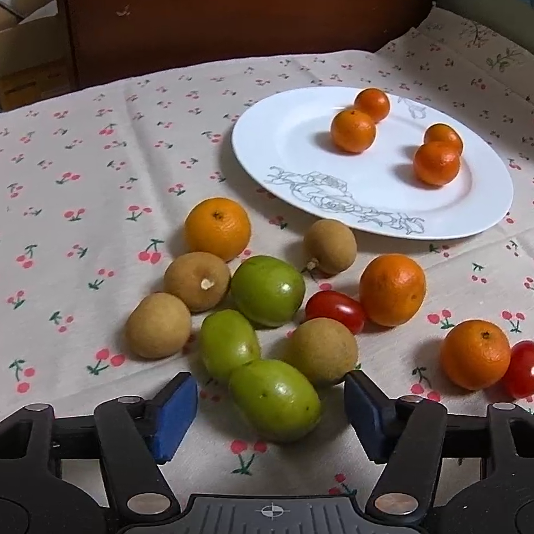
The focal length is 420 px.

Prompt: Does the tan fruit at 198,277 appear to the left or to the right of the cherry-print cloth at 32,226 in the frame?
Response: Right

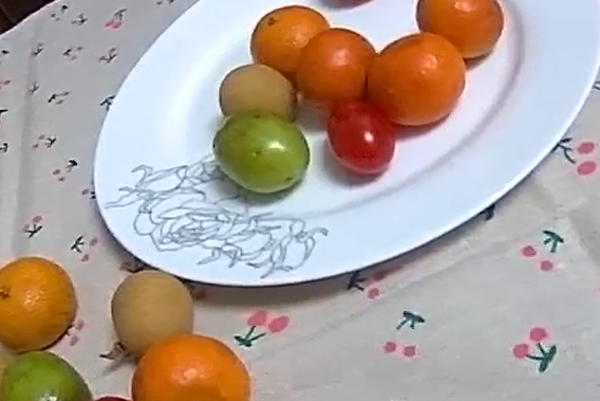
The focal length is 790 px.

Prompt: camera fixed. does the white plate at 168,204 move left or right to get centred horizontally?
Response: Right

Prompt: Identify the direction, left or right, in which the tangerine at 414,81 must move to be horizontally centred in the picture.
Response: Left

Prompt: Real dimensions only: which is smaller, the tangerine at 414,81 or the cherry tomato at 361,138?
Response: The cherry tomato

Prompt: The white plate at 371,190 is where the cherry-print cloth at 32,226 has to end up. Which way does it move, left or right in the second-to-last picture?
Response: Right

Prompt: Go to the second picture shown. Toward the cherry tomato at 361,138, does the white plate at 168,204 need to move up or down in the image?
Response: Up

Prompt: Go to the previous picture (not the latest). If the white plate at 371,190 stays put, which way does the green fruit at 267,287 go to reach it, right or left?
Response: Right

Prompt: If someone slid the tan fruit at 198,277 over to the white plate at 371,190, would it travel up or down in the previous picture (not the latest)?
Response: Up

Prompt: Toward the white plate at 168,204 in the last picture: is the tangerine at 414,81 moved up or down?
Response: Down

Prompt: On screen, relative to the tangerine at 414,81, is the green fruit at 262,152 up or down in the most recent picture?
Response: Down

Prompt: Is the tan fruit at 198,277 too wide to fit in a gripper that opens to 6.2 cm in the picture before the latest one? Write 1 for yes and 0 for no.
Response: 0

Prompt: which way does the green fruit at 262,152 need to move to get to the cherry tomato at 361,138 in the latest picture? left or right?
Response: Right

